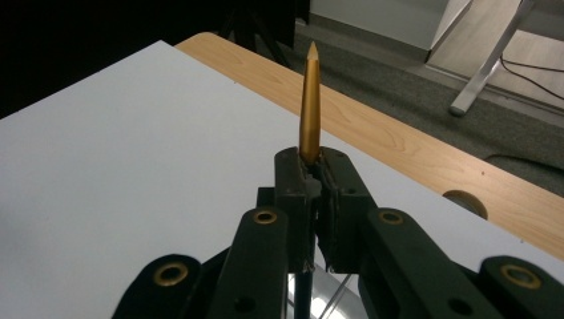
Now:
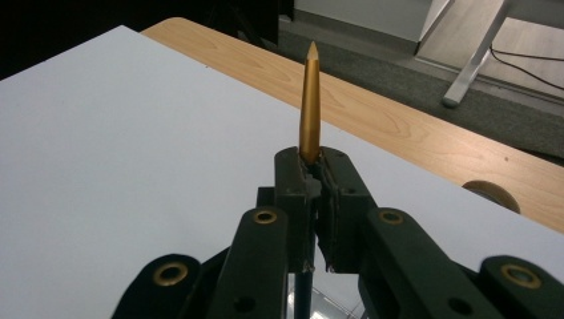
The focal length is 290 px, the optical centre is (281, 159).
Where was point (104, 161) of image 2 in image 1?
[154, 161]
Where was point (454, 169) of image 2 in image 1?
[438, 180]
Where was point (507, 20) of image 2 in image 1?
[518, 32]
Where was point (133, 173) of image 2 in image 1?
[178, 172]
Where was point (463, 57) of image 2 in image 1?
[473, 66]
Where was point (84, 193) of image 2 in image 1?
[140, 186]
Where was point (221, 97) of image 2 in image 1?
[247, 110]
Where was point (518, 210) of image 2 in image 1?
[486, 217]
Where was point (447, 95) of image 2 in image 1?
[454, 103]
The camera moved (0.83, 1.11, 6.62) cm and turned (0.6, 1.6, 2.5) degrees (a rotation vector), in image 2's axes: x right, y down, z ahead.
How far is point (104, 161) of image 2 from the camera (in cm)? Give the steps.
Match in image 1: (154, 161)
Lens distortion: small
Corrected for the turn = (154, 161) rotated by (-0.6, -1.6, -2.5) degrees = (144, 170)
Parallax in x = 144 − 104 = 40 px
Pixels from centre = 144 − 281 = -137 px
Depth = (focal length × move right − pixels from centre × move ahead) ÷ parallax = (290 × 0.83 − (-137) × 6.62) ÷ 40 = (240.7 − (-906.94)) ÷ 40 = 1147.64 ÷ 40 = 28.7 cm
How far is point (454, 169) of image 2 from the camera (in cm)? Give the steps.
Match in image 1: (438, 180)
Lens distortion: small
Corrected for the turn = (438, 180) rotated by (-0.6, -1.6, -2.5) degrees = (429, 176)
Parallax in x = 429 − 454 = -25 px
Pixels from centre = 429 − 281 = 148 px
Depth = (focal length × move right − pixels from centre × move ahead) ÷ parallax = (290 × 0.83 − 148 × 6.62) ÷ (-25) = (240.7 − 979.76) ÷ (-25) = -739.06 ÷ (-25) = 29.6 cm
